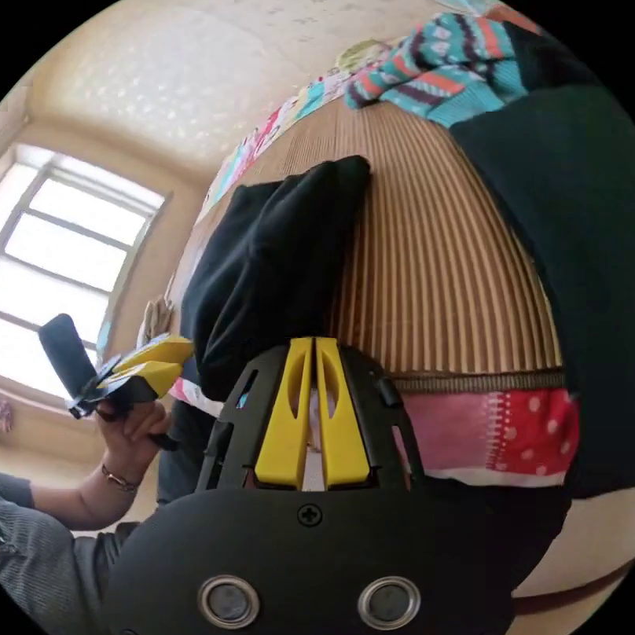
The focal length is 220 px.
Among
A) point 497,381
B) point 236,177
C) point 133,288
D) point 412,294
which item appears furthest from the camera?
point 133,288

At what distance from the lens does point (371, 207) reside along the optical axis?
0.28 metres

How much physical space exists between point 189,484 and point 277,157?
104.4cm

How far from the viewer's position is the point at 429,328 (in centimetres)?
17.8

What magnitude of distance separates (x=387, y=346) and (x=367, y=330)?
29 mm

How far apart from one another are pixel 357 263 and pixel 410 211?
0.307 ft

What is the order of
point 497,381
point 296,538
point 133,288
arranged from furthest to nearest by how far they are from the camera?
point 133,288, point 497,381, point 296,538

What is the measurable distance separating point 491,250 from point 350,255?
16.1 centimetres

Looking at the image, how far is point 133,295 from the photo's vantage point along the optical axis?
1.46 metres

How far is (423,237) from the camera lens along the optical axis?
21.3 cm

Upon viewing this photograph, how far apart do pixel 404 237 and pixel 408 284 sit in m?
0.06

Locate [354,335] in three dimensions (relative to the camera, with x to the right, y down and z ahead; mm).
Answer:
(38, 19, 224)

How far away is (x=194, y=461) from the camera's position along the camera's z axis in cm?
44.5

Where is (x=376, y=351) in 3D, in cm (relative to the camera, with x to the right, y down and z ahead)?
(5.6, 3.1, 20.1)

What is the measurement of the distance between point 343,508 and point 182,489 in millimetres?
622

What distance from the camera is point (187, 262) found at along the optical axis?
42.33 inches

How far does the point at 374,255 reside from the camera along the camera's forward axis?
246mm

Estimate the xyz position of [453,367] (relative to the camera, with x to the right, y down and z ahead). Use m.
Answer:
(0.109, 0.037, 0.152)

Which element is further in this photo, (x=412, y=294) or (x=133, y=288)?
(x=133, y=288)

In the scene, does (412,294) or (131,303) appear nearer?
(412,294)

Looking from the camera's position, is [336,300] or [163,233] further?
[163,233]

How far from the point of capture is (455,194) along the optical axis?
20.2cm

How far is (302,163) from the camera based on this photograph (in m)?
0.51
